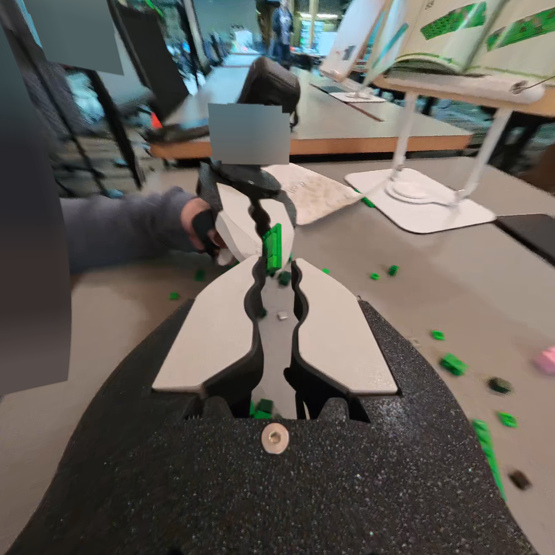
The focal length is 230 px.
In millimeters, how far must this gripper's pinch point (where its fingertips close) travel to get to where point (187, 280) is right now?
173

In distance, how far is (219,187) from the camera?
7.54 inches

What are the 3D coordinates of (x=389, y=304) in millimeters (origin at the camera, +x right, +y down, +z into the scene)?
(121, 29, 252)

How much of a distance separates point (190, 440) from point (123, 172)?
300.9 centimetres

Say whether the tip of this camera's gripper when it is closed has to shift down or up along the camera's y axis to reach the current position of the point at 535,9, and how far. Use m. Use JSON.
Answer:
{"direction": "up", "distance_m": 0.256}

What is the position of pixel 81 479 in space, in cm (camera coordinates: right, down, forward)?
(-3.9, 4.0, 4.6)

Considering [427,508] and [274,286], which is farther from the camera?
[274,286]

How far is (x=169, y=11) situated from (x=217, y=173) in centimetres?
648.9

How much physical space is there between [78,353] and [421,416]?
10.65 inches

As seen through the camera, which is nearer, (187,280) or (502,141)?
(187,280)

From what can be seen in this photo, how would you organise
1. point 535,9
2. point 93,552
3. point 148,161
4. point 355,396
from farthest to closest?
point 148,161
point 535,9
point 355,396
point 93,552

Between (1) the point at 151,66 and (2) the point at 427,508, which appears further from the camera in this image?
(1) the point at 151,66

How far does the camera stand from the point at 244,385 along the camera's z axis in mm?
71

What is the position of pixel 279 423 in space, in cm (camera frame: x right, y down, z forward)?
(0.0, 3.3, 5.2)

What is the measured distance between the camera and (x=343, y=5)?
15.852ft

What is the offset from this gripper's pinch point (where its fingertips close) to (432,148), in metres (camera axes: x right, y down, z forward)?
(0.373, -0.301, 0.419)

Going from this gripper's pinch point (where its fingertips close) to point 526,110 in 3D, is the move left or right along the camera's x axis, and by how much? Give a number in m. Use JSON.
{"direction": "right", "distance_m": 0.272}

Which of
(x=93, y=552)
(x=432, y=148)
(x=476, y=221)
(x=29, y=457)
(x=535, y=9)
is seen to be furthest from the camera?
(x=432, y=148)

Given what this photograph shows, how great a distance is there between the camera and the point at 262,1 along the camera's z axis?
4.711 m

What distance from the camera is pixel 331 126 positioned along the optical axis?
60.2cm

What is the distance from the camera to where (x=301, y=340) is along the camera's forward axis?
7.7 centimetres

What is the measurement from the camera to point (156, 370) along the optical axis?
2.63 inches

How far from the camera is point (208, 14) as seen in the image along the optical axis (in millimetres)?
4438

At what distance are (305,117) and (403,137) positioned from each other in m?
0.355

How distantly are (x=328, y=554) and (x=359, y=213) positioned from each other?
40.1 centimetres

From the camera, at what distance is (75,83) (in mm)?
3586

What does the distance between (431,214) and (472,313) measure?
201mm
